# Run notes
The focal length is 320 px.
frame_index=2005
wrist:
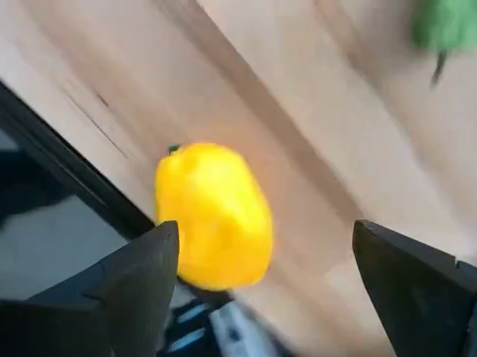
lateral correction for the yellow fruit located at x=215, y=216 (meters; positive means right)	-0.021
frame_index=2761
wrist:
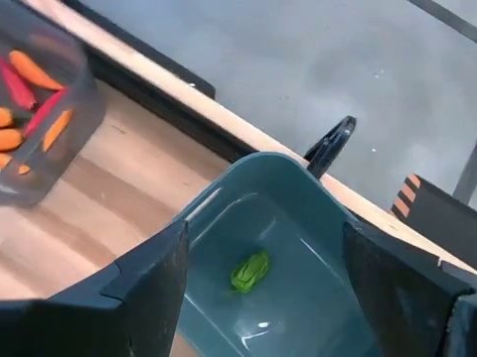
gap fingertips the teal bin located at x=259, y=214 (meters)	0.187
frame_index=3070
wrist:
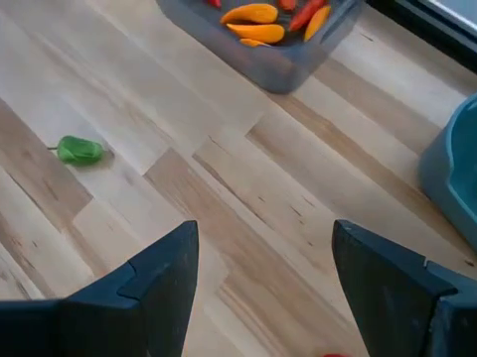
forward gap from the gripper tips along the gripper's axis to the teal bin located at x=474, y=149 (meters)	0.167
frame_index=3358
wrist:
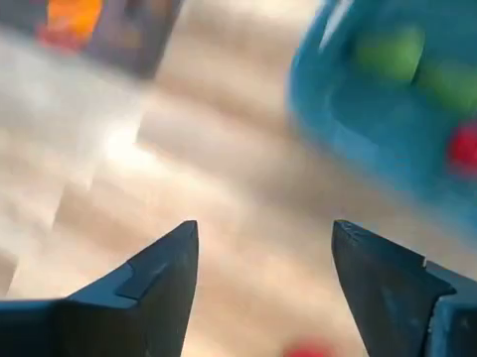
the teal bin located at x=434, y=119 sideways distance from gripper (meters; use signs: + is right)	+0.113
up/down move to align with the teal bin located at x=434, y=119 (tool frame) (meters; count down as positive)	-0.019
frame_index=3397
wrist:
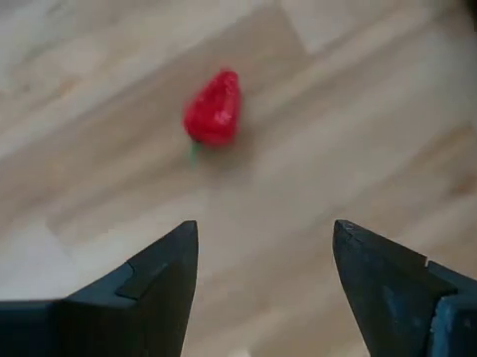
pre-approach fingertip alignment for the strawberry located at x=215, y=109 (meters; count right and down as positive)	-0.024, -0.032
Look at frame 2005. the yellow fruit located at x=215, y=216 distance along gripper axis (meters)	0.019
